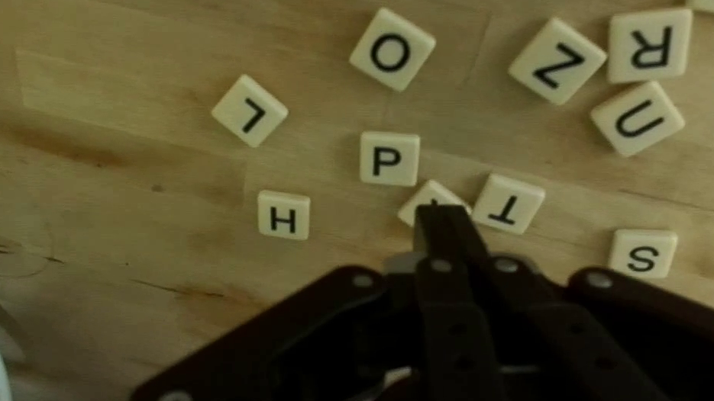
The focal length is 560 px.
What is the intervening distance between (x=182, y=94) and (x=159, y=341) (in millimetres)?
140

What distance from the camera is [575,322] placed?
0.101 meters

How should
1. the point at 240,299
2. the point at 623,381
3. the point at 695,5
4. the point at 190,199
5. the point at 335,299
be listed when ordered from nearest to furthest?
the point at 623,381
the point at 335,299
the point at 695,5
the point at 190,199
the point at 240,299

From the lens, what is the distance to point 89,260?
0.240 m

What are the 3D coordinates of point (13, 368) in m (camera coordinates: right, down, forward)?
(-0.188, 0.092, 0.303)

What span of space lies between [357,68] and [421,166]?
0.132 ft

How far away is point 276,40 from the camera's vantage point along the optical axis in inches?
6.53

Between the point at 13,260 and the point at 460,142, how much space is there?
0.670ft

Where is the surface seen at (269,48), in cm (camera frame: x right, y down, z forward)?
(-2.6, -4.6, 16.8)

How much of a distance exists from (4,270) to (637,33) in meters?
0.268

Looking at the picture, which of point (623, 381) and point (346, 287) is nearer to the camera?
point (623, 381)

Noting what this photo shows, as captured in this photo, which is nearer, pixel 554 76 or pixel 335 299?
pixel 335 299

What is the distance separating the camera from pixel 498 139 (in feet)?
0.579

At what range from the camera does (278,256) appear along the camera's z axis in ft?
0.727

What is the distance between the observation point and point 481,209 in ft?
0.617

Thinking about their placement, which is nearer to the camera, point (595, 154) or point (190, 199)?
point (595, 154)

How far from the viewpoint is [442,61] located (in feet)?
0.535

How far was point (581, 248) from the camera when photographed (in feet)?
0.648

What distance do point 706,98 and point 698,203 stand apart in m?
0.038

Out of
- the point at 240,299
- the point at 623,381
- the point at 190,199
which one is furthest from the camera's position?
the point at 240,299

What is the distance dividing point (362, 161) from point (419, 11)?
51 mm

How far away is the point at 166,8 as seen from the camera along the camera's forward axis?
16.5 centimetres

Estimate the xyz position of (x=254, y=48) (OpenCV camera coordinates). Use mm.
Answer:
(-31, -46, 169)
